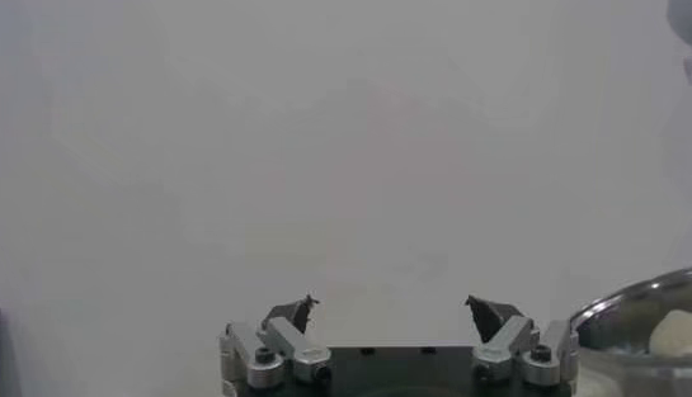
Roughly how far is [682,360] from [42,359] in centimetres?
91.8

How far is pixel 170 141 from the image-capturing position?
2.415 ft

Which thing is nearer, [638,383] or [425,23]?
[638,383]

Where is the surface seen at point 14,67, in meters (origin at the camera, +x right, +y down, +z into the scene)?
(-0.582, -0.229, 0.772)

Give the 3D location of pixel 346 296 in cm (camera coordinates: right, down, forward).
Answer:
(0.1, 16.4, 69.6)

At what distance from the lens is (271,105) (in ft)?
2.368

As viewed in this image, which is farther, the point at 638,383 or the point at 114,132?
the point at 114,132

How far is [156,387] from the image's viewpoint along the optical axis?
71.9cm

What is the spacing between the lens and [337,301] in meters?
0.697

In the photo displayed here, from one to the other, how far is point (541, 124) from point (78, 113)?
0.797m

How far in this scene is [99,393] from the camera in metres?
0.732

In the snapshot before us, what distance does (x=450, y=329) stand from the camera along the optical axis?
680 mm

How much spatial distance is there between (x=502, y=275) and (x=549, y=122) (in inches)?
10.57

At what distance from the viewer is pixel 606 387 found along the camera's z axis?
0.323m

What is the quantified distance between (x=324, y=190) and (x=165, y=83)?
33.2 centimetres

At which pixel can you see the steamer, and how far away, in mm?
(653, 310), 471 mm

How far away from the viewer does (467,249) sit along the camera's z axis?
68.5cm
